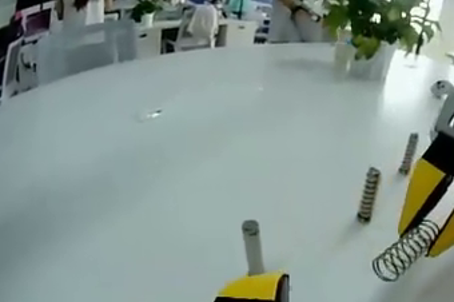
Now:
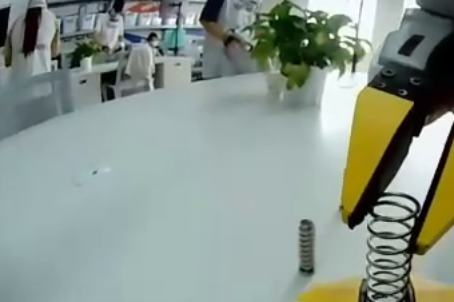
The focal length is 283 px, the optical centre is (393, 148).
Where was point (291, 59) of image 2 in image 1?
[362, 31]
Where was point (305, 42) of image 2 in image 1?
[377, 16]
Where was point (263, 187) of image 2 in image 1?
[328, 142]
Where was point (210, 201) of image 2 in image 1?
[275, 147]
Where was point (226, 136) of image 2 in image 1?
[292, 94]
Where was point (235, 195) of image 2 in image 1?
[300, 145]
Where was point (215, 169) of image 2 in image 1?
[281, 120]
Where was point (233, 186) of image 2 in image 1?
[298, 137]
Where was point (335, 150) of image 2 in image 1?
[398, 120]
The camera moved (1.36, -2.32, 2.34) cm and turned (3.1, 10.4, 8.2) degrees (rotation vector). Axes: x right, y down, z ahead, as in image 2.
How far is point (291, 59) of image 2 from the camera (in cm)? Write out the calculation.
In image 1: (362, 31)
Lens distortion: too large to triangulate
Depth ~ 75.7 cm
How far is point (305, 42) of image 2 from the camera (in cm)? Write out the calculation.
In image 1: (377, 16)
Lens distortion: too large to triangulate
Depth ~ 75.8 cm
